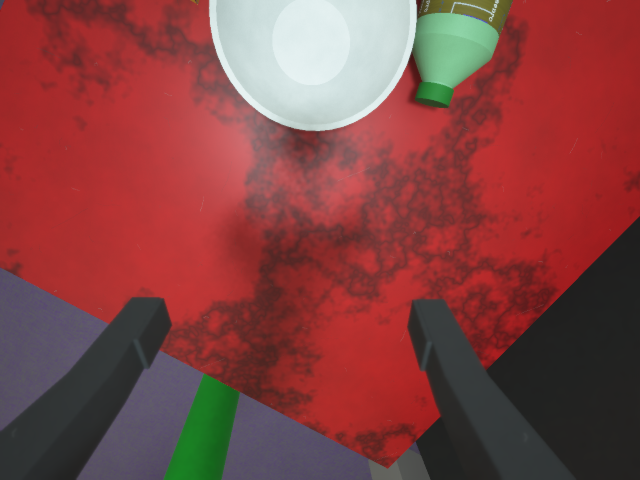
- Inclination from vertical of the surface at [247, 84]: 26°
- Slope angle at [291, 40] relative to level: 0°
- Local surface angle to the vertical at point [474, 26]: 89°
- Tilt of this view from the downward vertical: 18°
